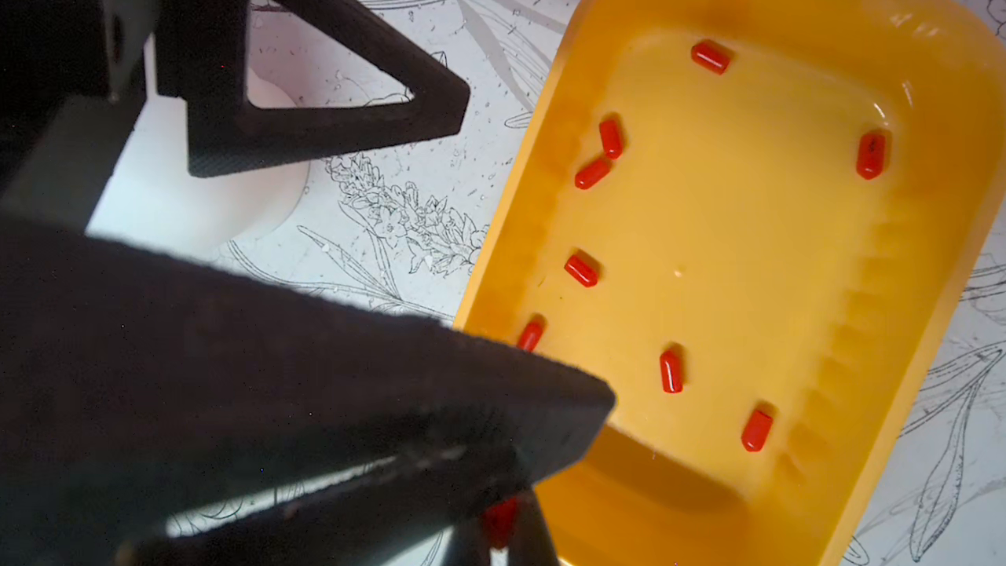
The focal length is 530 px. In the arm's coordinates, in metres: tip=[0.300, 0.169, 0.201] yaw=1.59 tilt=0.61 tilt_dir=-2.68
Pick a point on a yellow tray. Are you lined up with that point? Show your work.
Yellow tray: at (789, 266)
Going straight down, the gripper lands at: (603, 354)
Error right in the image ≈ 0.088 m
Error up in the image ≈ 0.044 m
Image right, in the arm's axes = (cos(yaw), sin(yaw)) = (cos(1.59), sin(1.59)) = (-0.019, 1.000)
Image up, in the arm's axes = (-sin(yaw), cos(yaw)) = (-1.000, -0.019)
Move = error right · image right + error up · image up = 0.088 · (-0.019, 1.000) + 0.044 · (-1.000, -0.019) = (-0.046, 0.087) m
Goal = tip + move = (0.300, 0.169) + (-0.046, 0.087) = (0.254, 0.256) m
Length of the move = √((-0.046)² + 0.087²) = 0.098 m
Lined up (within 0.02 m)? 0.098 ≥ 0.02, so no
